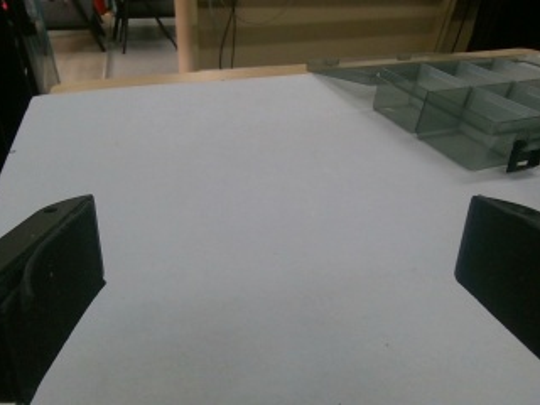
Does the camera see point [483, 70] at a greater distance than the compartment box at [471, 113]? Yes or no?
Yes.
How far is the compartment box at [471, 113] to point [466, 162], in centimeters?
3.7 cm.
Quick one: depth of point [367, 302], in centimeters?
18.2 cm.
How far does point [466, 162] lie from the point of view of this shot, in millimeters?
292 mm.
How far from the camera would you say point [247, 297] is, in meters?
0.179 m.
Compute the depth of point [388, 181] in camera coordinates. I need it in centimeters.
27.1 cm.
